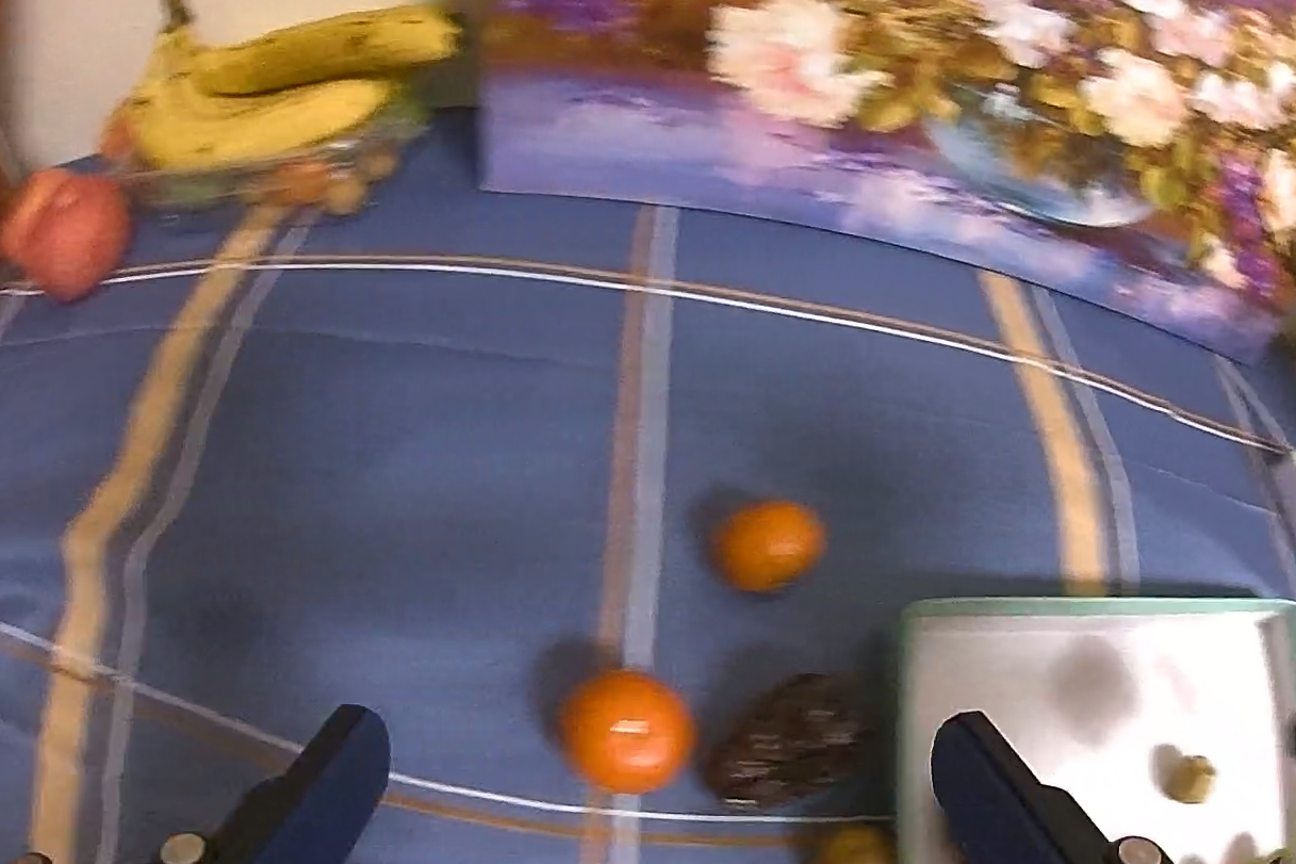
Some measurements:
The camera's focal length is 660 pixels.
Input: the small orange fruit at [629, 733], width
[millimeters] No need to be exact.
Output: Approximately 40 millimetres
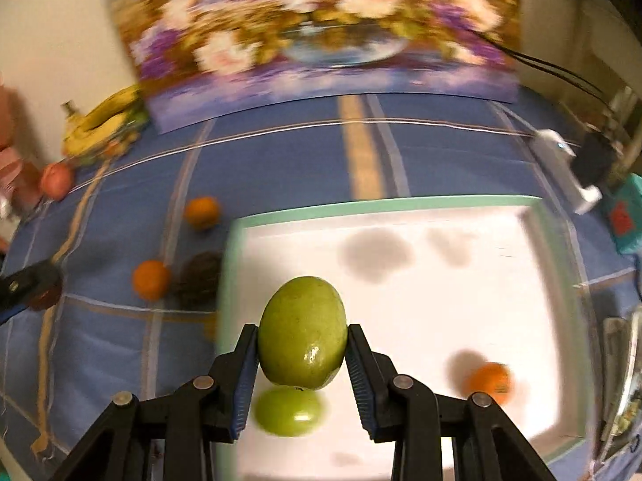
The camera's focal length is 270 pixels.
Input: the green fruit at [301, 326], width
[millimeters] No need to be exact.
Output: Approximately 35 millimetres
